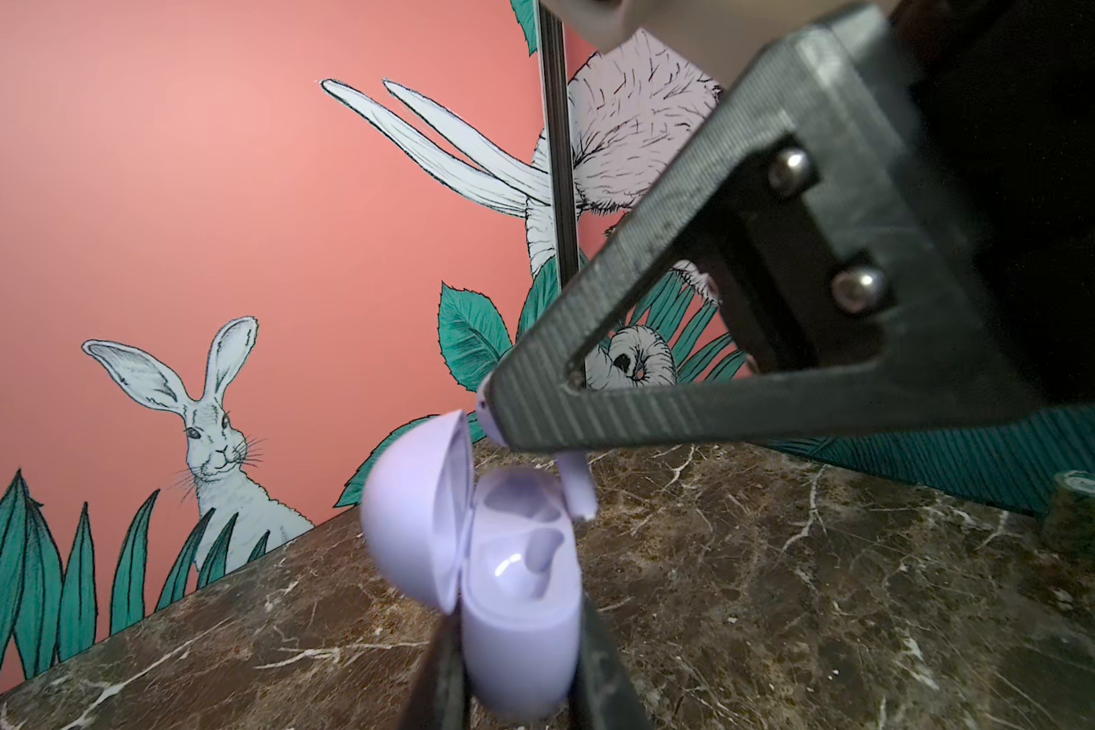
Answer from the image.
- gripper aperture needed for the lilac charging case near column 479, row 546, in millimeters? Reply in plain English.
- Looks like 29 millimeters.
